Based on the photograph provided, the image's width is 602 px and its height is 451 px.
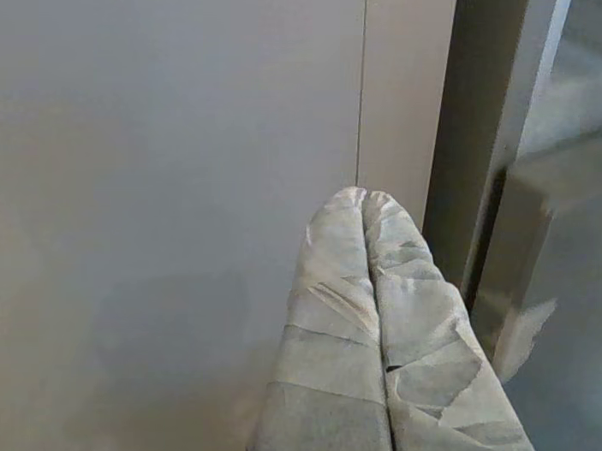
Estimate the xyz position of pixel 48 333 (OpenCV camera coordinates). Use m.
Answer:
(-0.128, 0.054, 0.287)

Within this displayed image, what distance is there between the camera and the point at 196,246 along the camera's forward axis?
1.038ft

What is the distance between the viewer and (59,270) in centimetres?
27.3

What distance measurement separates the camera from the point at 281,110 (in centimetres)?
30.4

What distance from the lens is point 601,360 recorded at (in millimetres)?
614

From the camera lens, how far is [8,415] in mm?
298

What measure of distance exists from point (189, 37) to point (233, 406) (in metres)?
0.267

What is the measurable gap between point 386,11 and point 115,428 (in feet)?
0.960

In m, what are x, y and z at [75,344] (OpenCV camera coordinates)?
(-0.120, 0.063, 0.301)

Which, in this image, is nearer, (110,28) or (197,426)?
(110,28)

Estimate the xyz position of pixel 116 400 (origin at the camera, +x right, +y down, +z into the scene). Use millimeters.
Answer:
(-112, 105, 340)

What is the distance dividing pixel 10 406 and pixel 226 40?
0.708 ft

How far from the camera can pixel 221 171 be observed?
0.984 ft

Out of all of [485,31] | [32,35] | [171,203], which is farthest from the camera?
[485,31]

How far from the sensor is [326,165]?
13.53 inches

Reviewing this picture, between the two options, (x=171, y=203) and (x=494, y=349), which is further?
(x=494, y=349)

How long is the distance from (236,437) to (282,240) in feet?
0.586

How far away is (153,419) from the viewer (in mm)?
367

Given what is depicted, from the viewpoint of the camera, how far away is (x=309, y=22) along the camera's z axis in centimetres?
28.6

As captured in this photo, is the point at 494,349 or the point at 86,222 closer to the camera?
the point at 86,222

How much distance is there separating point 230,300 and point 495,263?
22.2 cm

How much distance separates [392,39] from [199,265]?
0.168 metres

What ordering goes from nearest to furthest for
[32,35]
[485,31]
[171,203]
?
[32,35] < [171,203] < [485,31]
